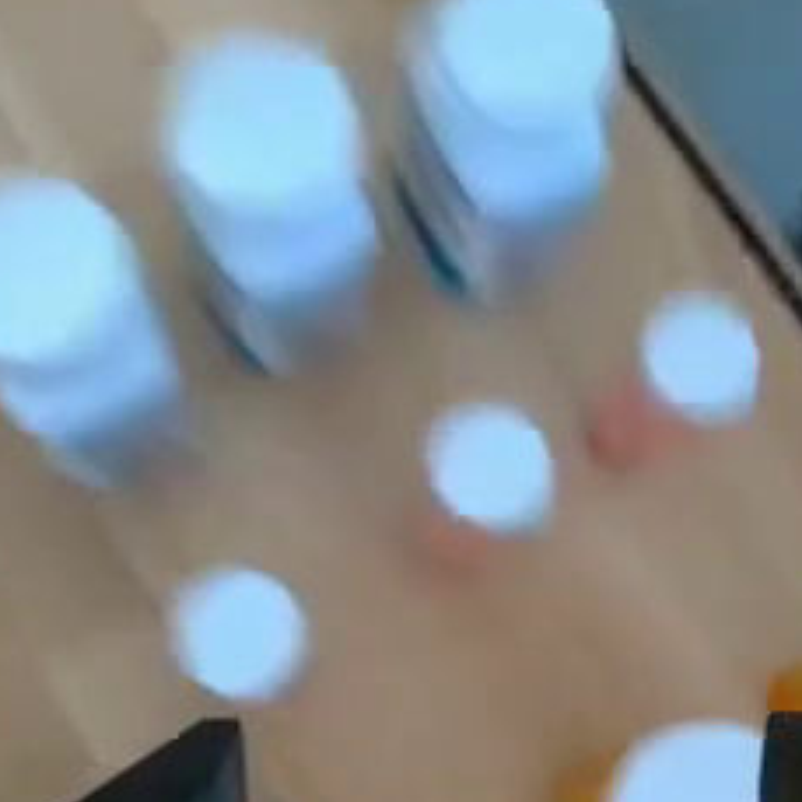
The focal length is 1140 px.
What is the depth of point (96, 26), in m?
0.370
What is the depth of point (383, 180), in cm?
32.0
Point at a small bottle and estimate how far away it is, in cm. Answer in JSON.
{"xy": [33, 285], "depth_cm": 22.2}
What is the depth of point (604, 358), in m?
0.318
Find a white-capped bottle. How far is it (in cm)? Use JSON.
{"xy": [267, 127], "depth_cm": 23.1}
